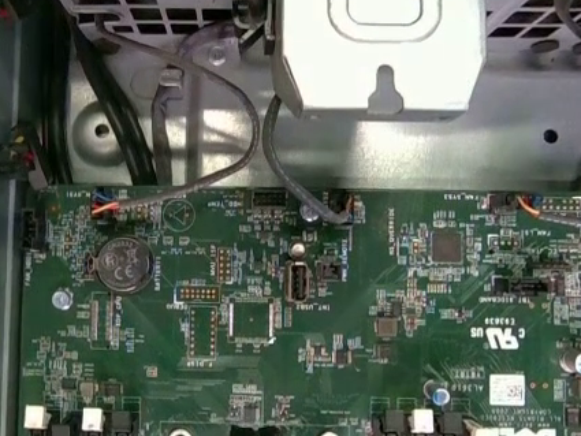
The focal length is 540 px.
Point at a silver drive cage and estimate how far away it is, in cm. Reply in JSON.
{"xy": [376, 4], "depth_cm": 12.7}
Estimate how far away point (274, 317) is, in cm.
20.5
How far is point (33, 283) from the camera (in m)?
0.208
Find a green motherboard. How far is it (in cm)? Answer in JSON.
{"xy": [390, 301], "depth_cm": 20.4}
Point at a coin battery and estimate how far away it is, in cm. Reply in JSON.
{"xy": [123, 263], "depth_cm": 20.2}
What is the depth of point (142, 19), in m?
0.205
